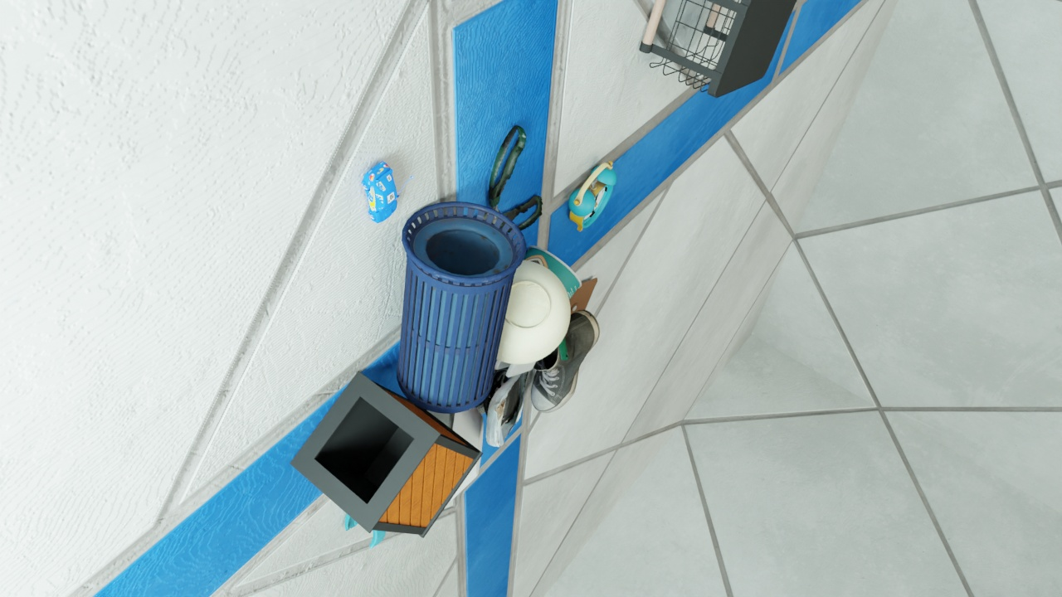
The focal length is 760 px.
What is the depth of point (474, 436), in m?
1.20
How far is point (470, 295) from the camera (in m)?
0.87
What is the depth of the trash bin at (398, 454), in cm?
99.5
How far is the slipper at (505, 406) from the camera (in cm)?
127.4
